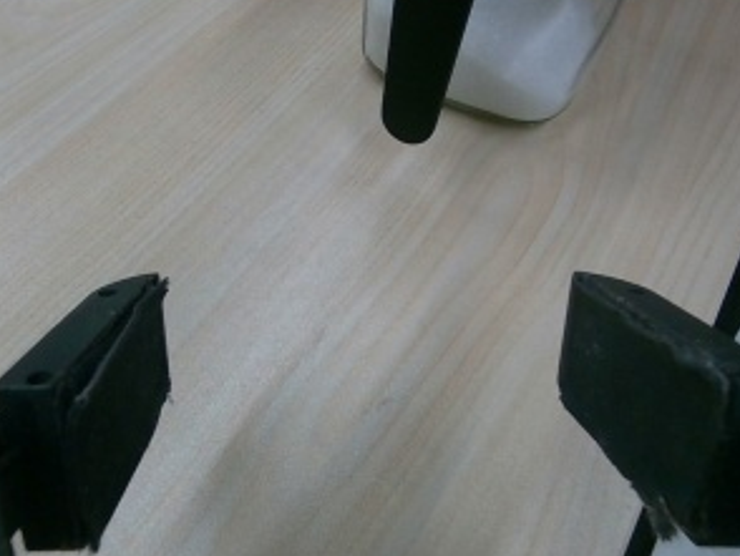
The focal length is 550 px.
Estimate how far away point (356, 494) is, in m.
0.123
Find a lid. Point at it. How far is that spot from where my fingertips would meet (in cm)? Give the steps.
Where the fingertips would meet: pixel (368, 300), depth ≈ 11.4 cm
Lid: pixel (426, 38), depth ≈ 12.5 cm
Forward = object depth − fingertip depth = 12.5 − 11.4 = 1.1 cm
Right of the fingertips ≈ 1.4 cm
Down from the fingertips ≈ -5.9 cm
Straight-line distance = √(forward² + right² + down²) = √(1.1² + 1.4² + (-5.9)²) = 6.2 cm
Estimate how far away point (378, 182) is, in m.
0.167
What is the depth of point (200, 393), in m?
0.135
